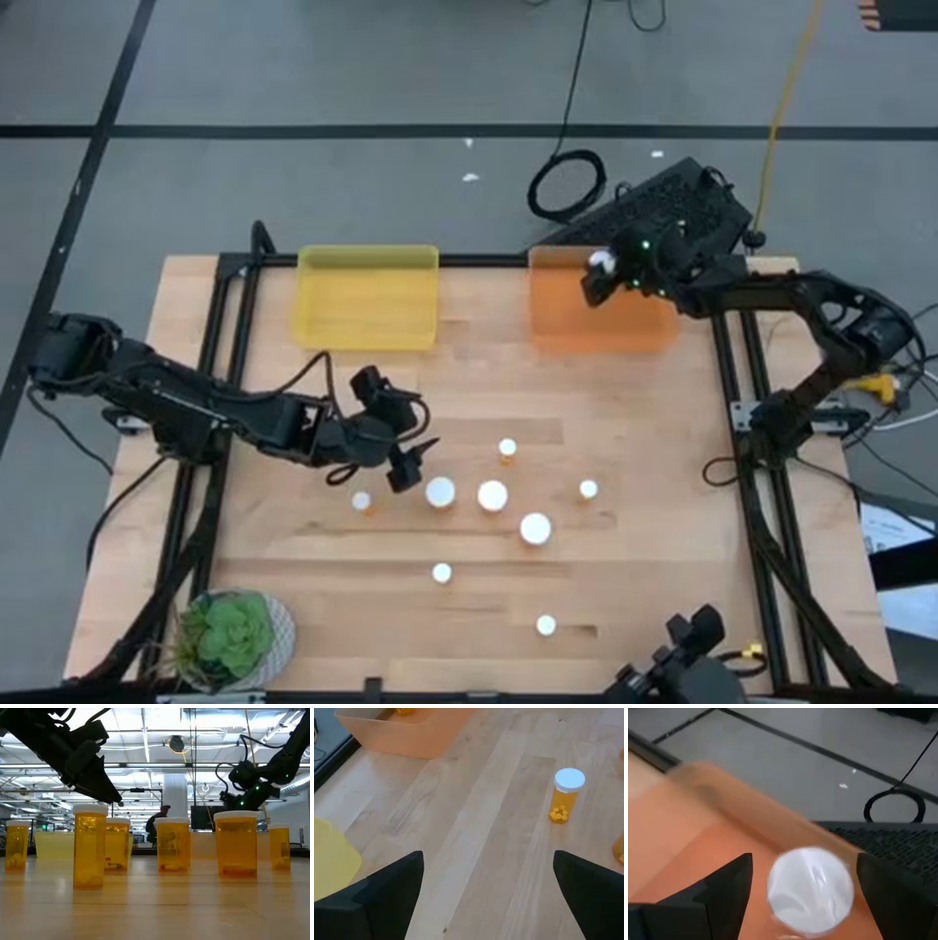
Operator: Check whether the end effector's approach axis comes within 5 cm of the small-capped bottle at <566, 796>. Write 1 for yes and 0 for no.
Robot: 0
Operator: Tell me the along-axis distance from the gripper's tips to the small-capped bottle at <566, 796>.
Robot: 10.2 cm.
